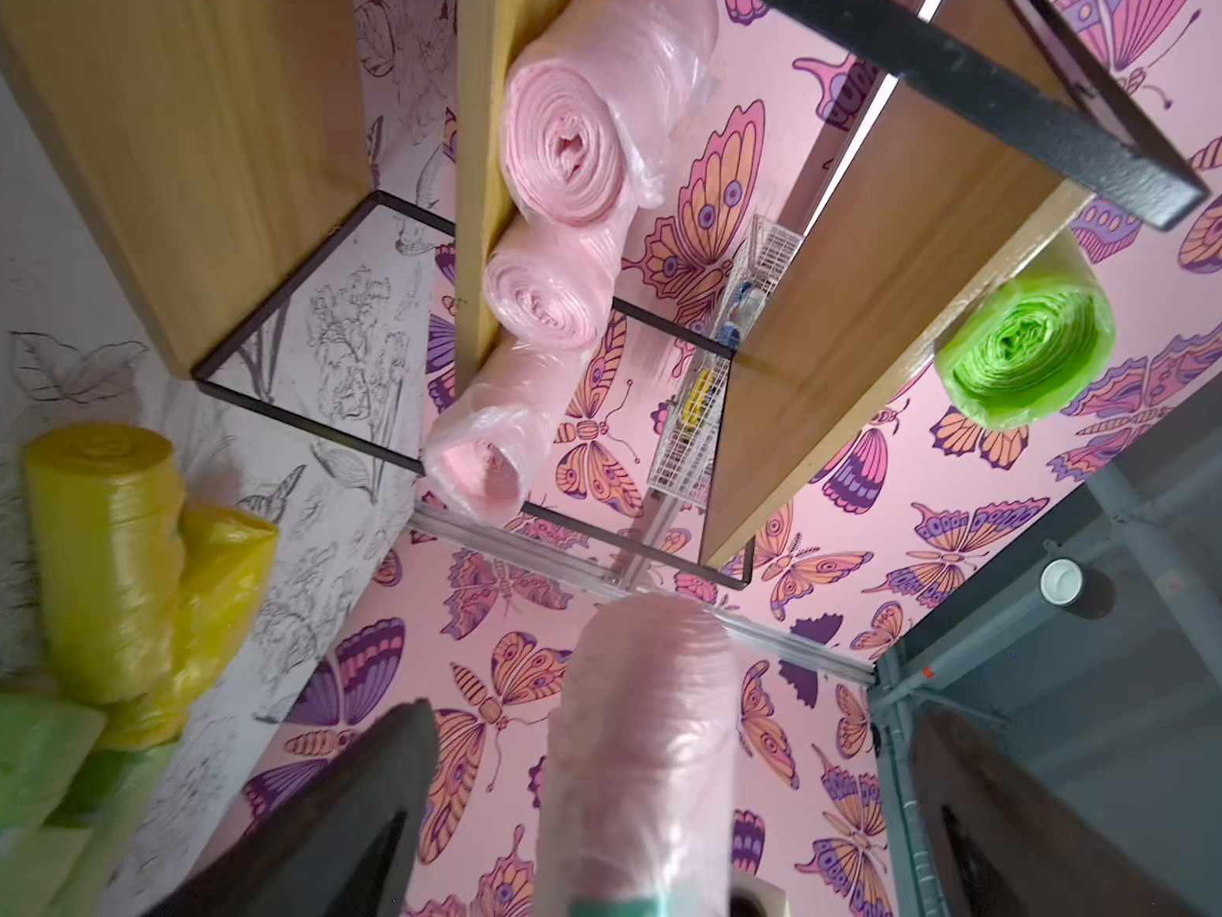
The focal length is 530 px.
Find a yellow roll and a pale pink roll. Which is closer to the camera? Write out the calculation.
Yellow roll: at (101, 475), depth ≈ 23.8 cm
Pale pink roll: at (606, 81), depth ≈ 15.9 cm
Depths: 15.9 < 23.8
Closer to the camera: pale pink roll
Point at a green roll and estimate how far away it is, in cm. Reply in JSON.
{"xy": [1034, 345], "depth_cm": 19.2}
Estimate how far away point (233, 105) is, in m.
0.269
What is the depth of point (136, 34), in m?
0.214
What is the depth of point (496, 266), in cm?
20.5
